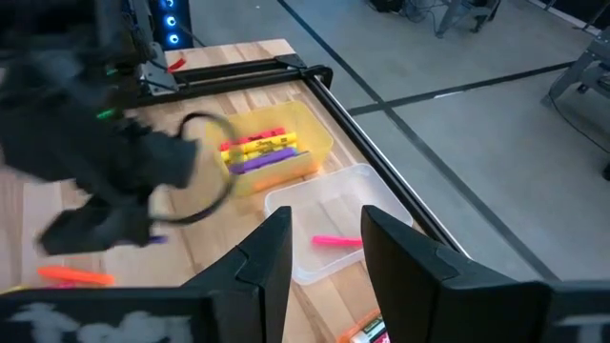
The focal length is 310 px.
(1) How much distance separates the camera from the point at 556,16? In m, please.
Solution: 4.169 metres.
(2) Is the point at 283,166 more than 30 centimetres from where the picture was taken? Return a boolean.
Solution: True
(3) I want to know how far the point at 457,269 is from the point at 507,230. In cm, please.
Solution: They're about 192.6 centimetres apart.
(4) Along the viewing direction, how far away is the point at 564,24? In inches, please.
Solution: The point at 564,24 sits about 158.0 inches away.
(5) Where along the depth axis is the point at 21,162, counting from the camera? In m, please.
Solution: About 0.189 metres from the camera.
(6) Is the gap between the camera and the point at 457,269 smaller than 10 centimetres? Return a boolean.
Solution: True
